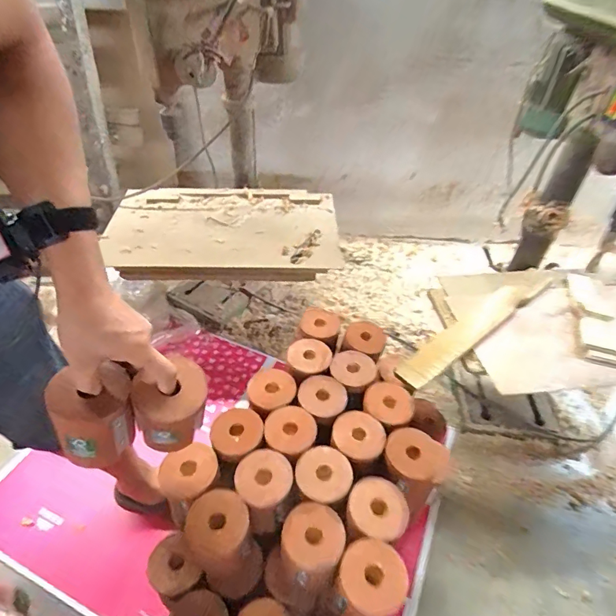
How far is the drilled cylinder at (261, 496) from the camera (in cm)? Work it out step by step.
Endpoints: (263, 448), (263, 535)
Real size ≈ 12.5 cm
Size in pixels = 535 − 448 = 87 px
Focal length ≈ 420 px
Distance = focal length × real size / size in pixels = 420 × 12.5 / 87 = 60.3 cm
